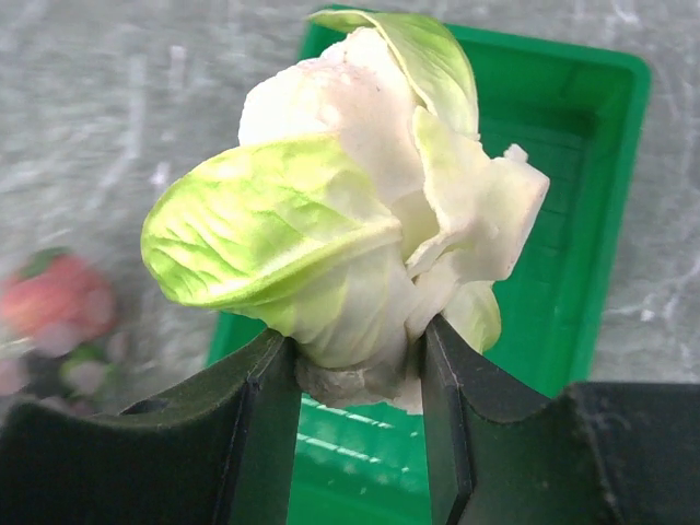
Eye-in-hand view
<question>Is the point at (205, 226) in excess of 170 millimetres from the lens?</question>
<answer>No</answer>
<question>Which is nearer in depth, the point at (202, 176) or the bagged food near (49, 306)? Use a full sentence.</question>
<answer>Of the two, the point at (202, 176) and the bagged food near (49, 306), the one nearest the camera is the point at (202, 176).</answer>
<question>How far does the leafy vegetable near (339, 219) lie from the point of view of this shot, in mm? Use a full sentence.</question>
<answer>The camera is separated from the leafy vegetable near (339, 219) by 106 millimetres.</answer>
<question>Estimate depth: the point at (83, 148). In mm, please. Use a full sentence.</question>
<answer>The distance between the lens and the point at (83, 148) is 452 millimetres.</answer>
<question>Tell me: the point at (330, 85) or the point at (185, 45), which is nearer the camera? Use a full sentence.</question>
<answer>Of the point at (330, 85) and the point at (185, 45), the camera is closer to the point at (330, 85).</answer>
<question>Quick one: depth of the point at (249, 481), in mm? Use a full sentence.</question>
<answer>Judging by eye, the point at (249, 481) is 79 millimetres from the camera.</answer>
